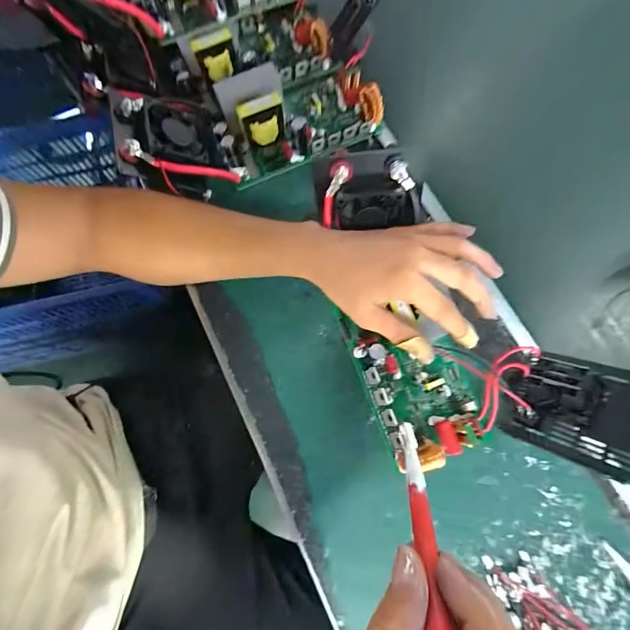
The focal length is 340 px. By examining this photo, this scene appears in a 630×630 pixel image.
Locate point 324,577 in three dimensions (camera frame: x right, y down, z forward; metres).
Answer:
(0.008, 0.224, 0.290)

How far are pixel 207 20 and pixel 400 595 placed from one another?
54.2cm

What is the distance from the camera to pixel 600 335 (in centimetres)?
35.8

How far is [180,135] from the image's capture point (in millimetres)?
365

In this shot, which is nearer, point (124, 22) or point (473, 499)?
point (473, 499)

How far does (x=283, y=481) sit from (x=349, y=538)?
7.3 cm

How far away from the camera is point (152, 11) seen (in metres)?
0.375

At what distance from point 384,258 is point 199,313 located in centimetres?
19.8

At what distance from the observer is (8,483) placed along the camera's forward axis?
24.5 centimetres

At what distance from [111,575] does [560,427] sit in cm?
42.3

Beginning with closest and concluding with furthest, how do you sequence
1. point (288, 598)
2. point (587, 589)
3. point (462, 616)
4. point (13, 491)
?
point (462, 616) → point (13, 491) → point (587, 589) → point (288, 598)

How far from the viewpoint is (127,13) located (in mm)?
354

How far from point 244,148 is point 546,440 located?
431 millimetres

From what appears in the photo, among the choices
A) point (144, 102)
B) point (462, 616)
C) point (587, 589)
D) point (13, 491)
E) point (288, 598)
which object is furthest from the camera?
point (288, 598)

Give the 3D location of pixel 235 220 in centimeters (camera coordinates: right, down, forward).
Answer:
(-7.6, -8.9, 32.2)

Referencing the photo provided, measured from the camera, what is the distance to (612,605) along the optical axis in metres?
0.282

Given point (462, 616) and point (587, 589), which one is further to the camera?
point (587, 589)

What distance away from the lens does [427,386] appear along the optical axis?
311 millimetres

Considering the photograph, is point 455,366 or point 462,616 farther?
point 455,366

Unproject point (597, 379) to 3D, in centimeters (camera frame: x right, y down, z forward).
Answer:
(23.5, 5.4, 28.4)

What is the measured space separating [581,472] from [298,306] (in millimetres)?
300

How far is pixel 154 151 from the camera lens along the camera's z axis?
13.50 inches

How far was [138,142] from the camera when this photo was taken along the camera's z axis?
33.6 cm
